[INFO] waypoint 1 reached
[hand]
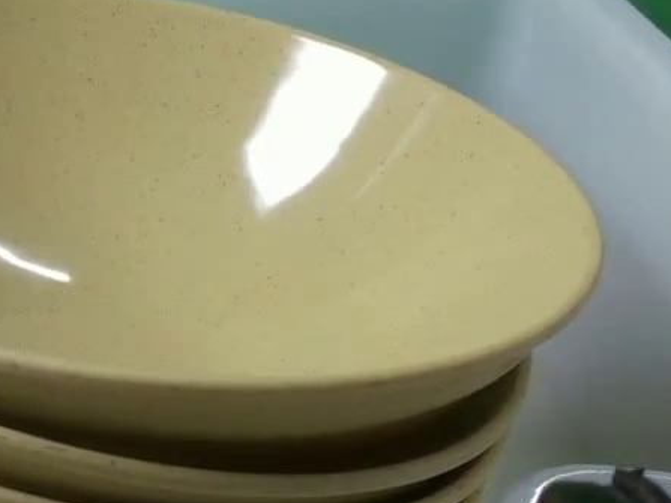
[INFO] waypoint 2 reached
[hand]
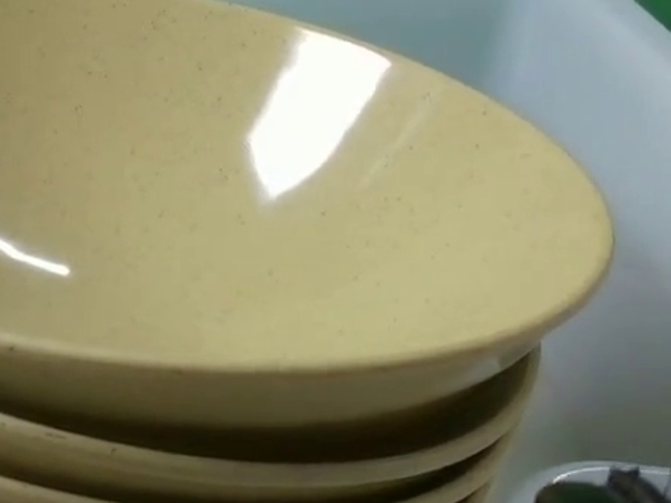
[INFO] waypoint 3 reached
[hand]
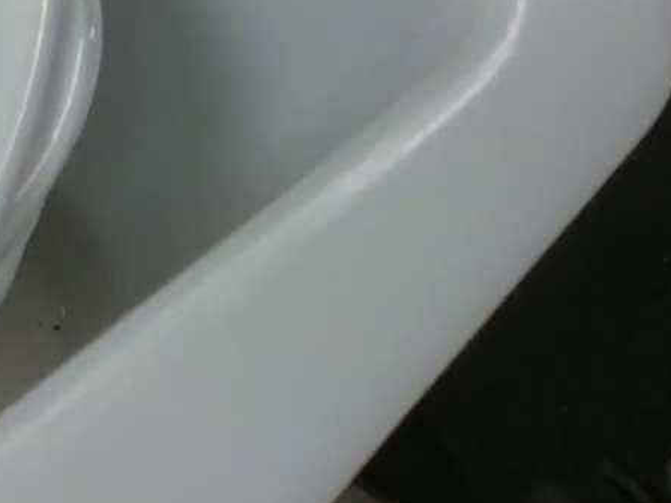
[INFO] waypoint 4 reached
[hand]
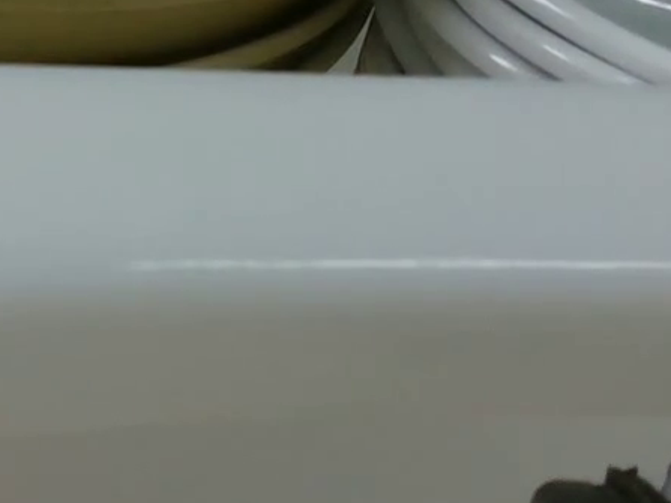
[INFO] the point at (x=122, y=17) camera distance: 21.0cm.
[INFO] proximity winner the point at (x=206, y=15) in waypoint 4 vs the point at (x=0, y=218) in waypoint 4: The point at (x=0, y=218) in waypoint 4.
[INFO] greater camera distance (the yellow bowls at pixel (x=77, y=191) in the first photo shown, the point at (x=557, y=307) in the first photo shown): The yellow bowls at pixel (x=77, y=191) in the first photo shown.
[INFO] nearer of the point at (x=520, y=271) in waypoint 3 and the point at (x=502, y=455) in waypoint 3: The point at (x=520, y=271) in waypoint 3.
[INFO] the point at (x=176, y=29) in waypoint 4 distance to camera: 22.1cm.
